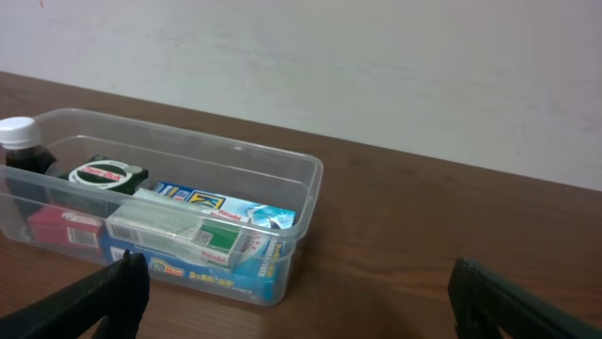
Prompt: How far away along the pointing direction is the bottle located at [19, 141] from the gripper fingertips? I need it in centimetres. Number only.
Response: 19

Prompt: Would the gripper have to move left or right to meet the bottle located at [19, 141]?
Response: left

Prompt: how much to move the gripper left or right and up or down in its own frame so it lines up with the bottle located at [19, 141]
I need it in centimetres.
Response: 26 to the left, then 2 down

